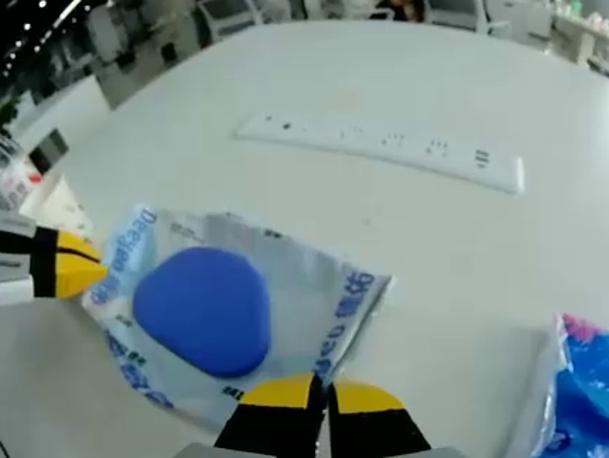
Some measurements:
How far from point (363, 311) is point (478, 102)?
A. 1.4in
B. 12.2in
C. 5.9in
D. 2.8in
B.
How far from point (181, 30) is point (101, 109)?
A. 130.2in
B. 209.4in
A.
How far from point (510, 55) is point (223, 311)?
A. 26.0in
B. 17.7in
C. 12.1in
A.
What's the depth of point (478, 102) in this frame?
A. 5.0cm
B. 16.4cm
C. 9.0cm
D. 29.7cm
D.
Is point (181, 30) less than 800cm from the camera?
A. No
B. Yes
B.
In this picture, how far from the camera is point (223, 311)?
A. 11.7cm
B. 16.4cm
B.
